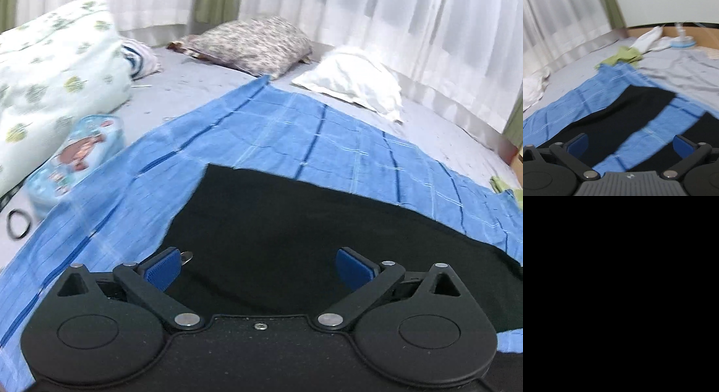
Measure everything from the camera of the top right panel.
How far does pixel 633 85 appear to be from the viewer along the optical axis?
1.670 feet

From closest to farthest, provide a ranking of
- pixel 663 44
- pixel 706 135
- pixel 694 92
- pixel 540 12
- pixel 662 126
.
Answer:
pixel 706 135
pixel 662 126
pixel 694 92
pixel 663 44
pixel 540 12

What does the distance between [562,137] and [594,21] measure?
1402 mm

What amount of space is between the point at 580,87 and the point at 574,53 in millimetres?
984

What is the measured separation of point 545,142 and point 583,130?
0.175 meters

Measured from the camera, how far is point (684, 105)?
323 mm

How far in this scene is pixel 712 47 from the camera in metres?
0.533

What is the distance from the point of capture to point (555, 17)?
46.83 inches

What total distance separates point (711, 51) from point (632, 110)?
0.489m

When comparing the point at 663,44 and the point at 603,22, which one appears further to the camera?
the point at 603,22

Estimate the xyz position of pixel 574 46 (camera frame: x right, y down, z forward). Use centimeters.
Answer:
(-53.7, -58.9, 143.3)

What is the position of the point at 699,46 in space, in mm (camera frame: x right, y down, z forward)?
(413, -280, 605)

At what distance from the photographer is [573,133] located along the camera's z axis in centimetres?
41.2

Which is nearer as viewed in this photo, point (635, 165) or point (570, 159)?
point (570, 159)

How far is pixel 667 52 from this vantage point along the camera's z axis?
0.661 m

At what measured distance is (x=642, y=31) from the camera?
111.0 centimetres

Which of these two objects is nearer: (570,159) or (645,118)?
(570,159)

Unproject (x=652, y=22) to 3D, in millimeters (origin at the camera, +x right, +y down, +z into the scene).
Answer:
(232, -578, 913)

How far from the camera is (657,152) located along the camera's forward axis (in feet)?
0.836

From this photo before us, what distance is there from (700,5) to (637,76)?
0.492m

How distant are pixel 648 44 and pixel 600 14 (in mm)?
938

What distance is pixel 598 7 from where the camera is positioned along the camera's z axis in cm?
131.2

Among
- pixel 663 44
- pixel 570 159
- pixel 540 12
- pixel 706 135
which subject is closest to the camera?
pixel 570 159
